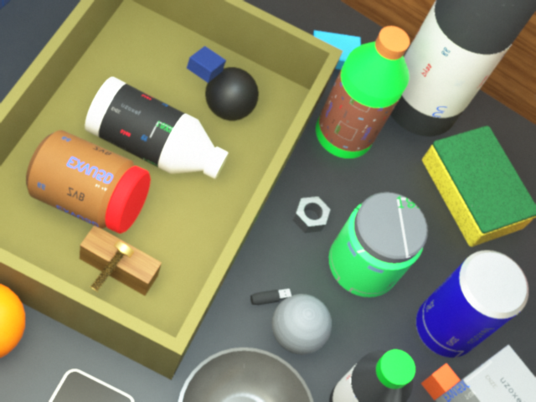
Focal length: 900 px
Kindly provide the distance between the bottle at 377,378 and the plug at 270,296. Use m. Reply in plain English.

Straight-line distance, the bottle at 377,378 to the plug at 270,296: 0.159 m.

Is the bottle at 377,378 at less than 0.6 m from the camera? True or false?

False

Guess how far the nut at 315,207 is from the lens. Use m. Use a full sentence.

Looking through the camera, the nut at 315,207 is about 0.939 m away.

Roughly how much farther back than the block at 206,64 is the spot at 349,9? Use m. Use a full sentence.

The distance from the camera to the spot at 349,9 exceeds that to the block at 206,64 by 0.171 m.

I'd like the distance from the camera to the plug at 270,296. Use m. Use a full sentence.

The plug at 270,296 sits 0.878 m from the camera.

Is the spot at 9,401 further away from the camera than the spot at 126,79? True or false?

False

